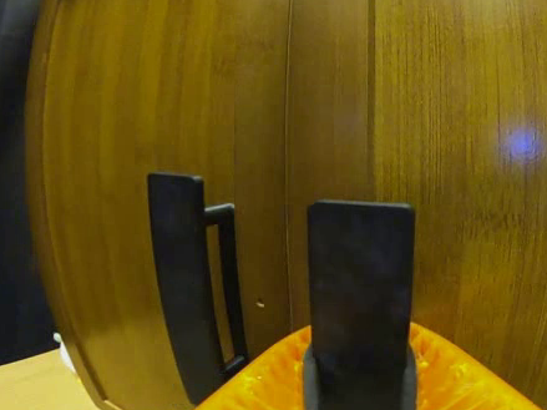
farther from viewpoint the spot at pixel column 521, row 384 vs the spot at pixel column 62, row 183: spot at pixel column 62, row 183
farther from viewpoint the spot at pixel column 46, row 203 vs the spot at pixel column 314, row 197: spot at pixel column 46, row 203
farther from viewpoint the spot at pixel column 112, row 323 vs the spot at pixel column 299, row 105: spot at pixel column 112, row 323
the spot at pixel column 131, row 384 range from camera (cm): 30.9
